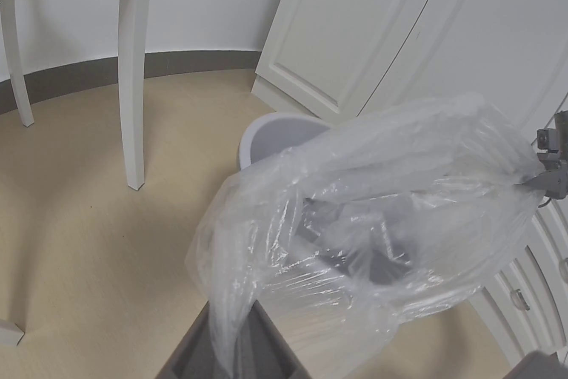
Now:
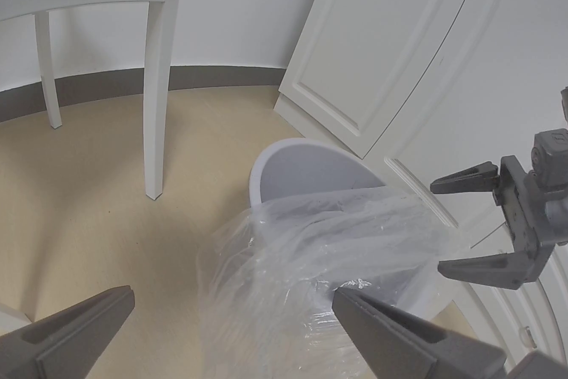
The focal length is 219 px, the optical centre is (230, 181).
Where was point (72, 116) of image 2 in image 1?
[44, 112]
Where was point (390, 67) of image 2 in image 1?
[367, 44]
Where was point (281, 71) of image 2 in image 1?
[256, 53]
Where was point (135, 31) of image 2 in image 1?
[105, 19]
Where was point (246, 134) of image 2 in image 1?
[226, 117]
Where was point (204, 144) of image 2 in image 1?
[184, 131]
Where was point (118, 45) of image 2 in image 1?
[88, 35]
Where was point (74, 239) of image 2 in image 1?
[58, 239]
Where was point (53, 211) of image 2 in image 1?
[33, 212]
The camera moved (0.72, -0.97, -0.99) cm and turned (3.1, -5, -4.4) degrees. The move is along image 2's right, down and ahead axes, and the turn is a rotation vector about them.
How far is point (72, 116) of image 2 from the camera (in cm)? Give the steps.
In image 1: (44, 112)
Lens distortion: too large to triangulate
Estimated depth ≈ 54.1 cm
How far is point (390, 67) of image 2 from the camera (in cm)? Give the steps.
In image 1: (367, 44)
Lens distortion: too large to triangulate
Estimated depth ≈ 45.4 cm
